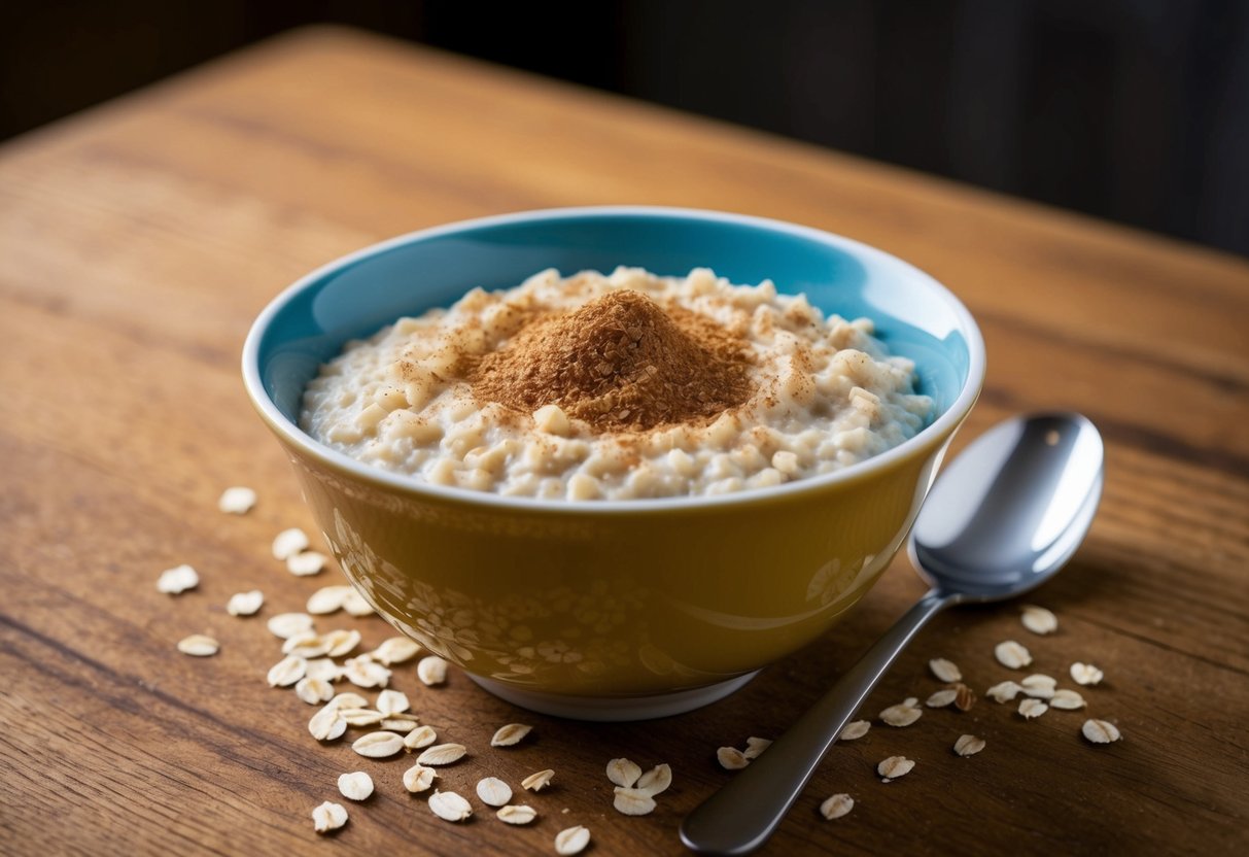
Width of the bowl located at 612,557 please.
A: 67 millimetres B: 129 millimetres C: 248 millimetres D: 477 millimetres
B

What's the overall length of the blue bowl rim?
A: 251 millimetres B: 90 millimetres C: 419 millimetres D: 150 millimetres
D

What is the maximum extent of the oatmeal located at 616,387?
A: 52 millimetres B: 136 millimetres C: 84 millimetres
B

Estimate the camera's range to the oatmeal located at 616,387.
A: 434 millimetres B: 258 millimetres
A

